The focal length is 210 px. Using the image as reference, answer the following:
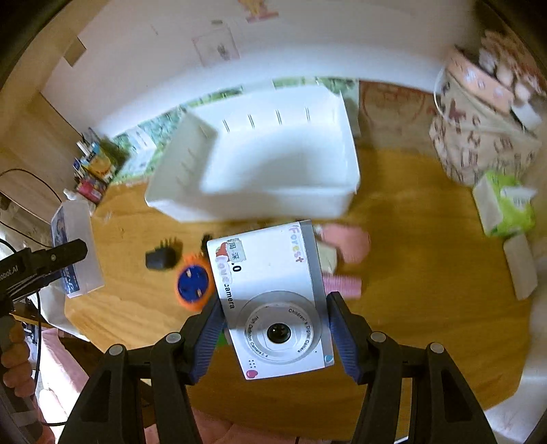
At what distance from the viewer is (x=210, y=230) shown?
36.7 centimetres

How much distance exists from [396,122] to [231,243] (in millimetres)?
448

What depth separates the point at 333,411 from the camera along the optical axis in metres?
0.234

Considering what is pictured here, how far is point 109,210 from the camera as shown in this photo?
0.444m

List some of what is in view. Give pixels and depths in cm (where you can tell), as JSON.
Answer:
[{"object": "orange round toy", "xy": [192, 285], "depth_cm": 29.5}, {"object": "patterned bag", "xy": [485, 137]}, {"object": "black charger", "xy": [160, 258], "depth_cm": 34.3}, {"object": "empty white bin", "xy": [273, 164], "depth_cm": 38.5}]

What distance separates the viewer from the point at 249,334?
0.102 m

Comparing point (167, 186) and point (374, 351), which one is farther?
point (167, 186)

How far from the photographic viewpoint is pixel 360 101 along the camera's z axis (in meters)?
0.326

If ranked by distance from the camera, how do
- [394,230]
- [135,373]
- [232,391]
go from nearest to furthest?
[135,373]
[232,391]
[394,230]

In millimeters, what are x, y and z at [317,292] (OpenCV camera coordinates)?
(21, 27, 105)

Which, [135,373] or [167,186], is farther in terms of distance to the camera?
[167,186]

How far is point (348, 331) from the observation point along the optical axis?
0.263 ft

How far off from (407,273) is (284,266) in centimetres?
28.1

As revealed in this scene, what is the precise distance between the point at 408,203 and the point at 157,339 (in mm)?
525

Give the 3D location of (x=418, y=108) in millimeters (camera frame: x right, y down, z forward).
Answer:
(285, -266, 290)

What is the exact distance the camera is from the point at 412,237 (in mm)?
307

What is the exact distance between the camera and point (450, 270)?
0.276 m

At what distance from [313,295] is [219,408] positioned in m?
0.312
